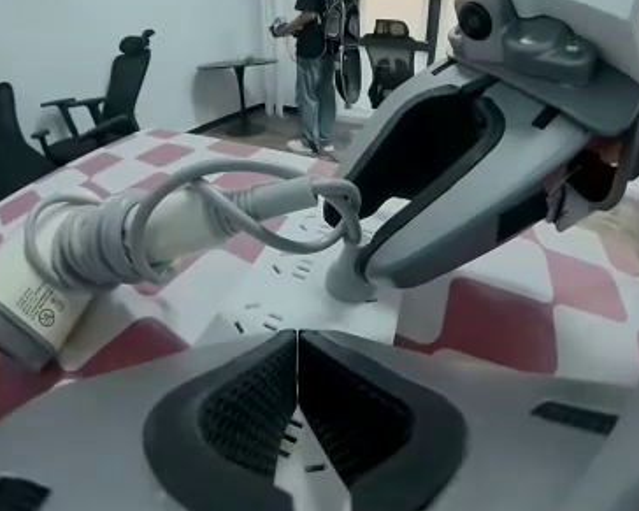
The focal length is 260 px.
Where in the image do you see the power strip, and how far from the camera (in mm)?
(285, 302), 148 mm

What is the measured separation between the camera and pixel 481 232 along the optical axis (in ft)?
0.289

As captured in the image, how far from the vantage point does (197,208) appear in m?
0.098

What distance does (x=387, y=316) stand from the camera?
0.148 m

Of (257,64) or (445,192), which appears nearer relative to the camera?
(445,192)

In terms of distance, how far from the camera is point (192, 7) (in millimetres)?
1620

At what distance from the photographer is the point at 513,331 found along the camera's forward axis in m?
0.172

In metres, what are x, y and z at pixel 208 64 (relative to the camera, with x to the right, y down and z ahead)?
(-1.154, -1.960, 2.117)

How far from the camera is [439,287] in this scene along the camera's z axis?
0.199 meters

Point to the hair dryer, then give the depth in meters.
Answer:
[67,271], 0.111 meters

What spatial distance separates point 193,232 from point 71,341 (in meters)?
0.136

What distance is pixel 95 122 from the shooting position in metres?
1.030

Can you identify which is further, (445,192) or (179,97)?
(179,97)

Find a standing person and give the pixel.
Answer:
[315, 43]

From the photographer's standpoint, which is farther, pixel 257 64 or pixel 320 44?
pixel 257 64

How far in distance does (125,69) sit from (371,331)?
2156 mm

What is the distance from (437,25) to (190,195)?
3258 millimetres

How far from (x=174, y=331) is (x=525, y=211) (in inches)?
7.45

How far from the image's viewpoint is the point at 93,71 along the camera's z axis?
122.7 centimetres

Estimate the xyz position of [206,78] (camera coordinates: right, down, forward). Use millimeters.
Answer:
(-1200, -1855, 2221)
